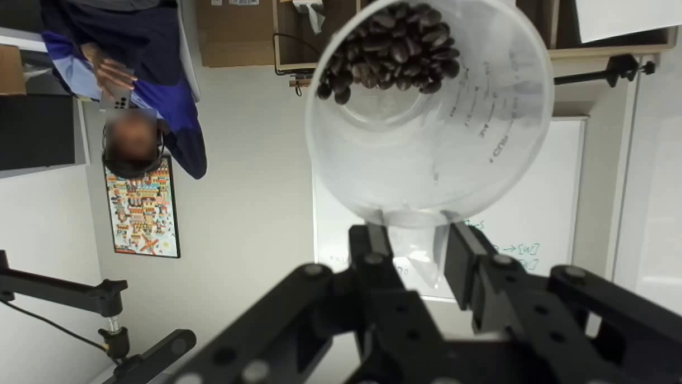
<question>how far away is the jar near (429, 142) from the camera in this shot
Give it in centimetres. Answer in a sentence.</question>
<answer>From where the picture was taken, the jar near (429, 142) is about 18 cm away.</answer>
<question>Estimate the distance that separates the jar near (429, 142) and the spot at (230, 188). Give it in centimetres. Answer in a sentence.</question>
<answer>The straight-line distance between the jar near (429, 142) and the spot at (230, 188) is 206 cm.</answer>
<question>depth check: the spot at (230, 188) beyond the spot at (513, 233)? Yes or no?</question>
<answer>Yes.</answer>
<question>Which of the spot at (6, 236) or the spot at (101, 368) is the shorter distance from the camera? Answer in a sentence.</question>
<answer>Of the two, the spot at (6, 236) and the spot at (101, 368), the one nearest the camera is the spot at (6, 236).</answer>
